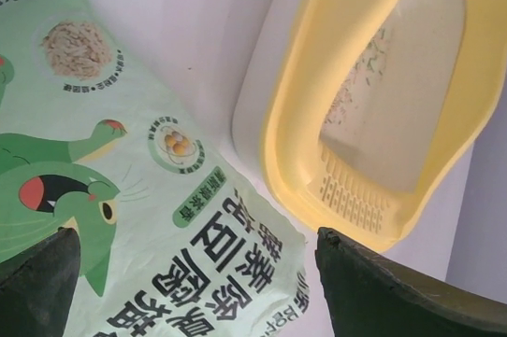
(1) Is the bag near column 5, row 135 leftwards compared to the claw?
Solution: yep
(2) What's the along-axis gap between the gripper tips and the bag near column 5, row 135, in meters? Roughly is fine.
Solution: 0.07 m
